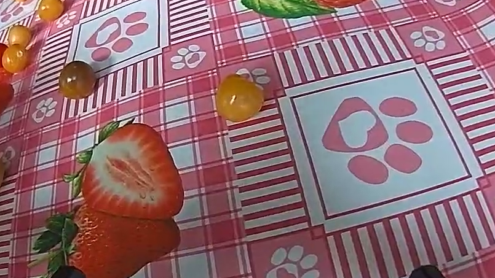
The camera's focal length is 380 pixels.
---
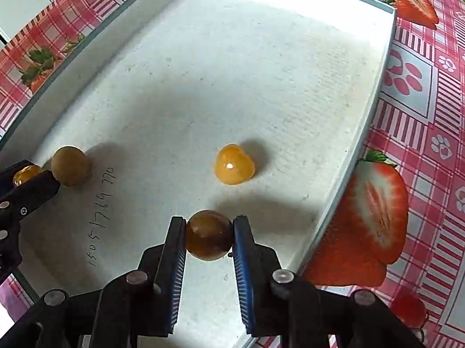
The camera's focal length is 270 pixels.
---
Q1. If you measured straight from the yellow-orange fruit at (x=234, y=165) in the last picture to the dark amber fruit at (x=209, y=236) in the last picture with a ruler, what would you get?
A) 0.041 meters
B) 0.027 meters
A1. A)

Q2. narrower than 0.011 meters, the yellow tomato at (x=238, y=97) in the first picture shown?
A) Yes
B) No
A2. B)

